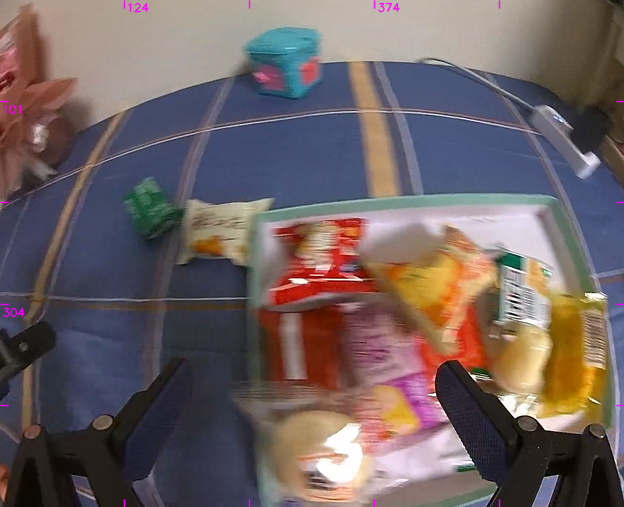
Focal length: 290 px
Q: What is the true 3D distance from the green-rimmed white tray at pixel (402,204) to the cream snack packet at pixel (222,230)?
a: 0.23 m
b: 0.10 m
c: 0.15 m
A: c
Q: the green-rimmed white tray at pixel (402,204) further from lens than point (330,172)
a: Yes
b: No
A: b
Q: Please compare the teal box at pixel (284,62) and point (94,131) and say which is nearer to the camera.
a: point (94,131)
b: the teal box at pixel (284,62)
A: b
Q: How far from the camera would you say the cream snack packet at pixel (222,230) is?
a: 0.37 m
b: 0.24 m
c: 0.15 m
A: b
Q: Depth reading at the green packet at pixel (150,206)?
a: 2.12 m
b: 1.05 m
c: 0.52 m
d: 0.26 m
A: d
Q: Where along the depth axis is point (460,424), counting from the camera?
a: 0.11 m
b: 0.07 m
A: b
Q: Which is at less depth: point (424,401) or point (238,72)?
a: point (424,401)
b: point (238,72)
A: a
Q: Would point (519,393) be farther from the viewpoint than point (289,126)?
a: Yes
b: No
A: b
